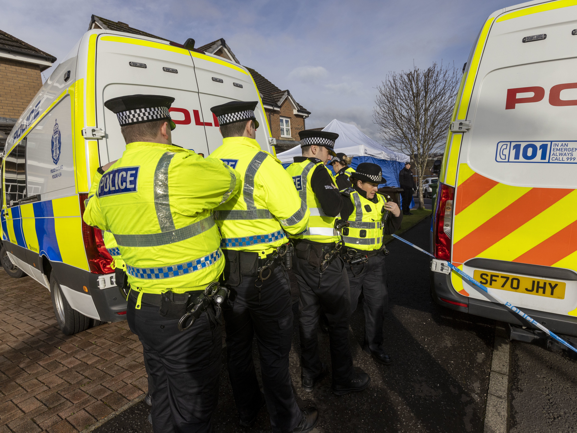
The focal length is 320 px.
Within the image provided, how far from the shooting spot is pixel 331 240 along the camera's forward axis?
236 centimetres

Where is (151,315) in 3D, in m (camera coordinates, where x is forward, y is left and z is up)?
(1.56, 0.68, -0.49)

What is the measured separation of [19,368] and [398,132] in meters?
15.1

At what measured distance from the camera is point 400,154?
13.5 m

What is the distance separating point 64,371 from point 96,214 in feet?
6.67

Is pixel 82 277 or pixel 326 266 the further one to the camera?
pixel 82 277

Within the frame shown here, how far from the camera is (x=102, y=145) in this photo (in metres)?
2.44

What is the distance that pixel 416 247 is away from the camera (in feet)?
11.6

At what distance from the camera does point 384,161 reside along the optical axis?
1233cm

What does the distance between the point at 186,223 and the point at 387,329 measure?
267 centimetres

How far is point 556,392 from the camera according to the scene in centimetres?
232

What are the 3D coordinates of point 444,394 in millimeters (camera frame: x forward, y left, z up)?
(2350, -1166, -1325)

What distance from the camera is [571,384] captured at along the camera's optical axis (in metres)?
2.40

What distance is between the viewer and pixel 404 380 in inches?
99.4

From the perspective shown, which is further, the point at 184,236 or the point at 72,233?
the point at 72,233

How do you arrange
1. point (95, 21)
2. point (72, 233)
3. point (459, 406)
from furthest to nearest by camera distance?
point (95, 21)
point (72, 233)
point (459, 406)

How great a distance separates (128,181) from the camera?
4.69ft

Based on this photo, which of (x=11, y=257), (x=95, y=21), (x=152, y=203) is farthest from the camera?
(x=95, y=21)

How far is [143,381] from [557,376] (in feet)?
11.1

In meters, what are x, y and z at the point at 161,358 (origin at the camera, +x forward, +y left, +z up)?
(1.59, 0.64, -0.72)

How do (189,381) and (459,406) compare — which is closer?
(189,381)

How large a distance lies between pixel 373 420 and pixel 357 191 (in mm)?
1703

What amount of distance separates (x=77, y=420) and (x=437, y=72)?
15.4 meters
